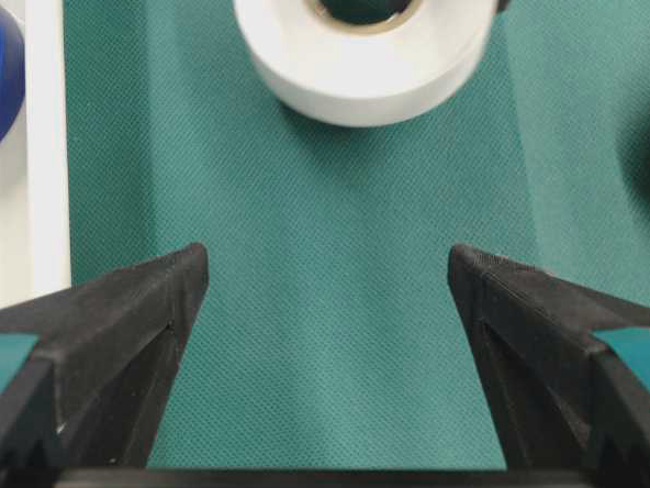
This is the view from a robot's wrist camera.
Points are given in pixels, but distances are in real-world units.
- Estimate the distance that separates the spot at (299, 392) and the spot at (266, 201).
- 62 mm
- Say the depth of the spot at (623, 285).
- 218 mm
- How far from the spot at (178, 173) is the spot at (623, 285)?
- 145 mm
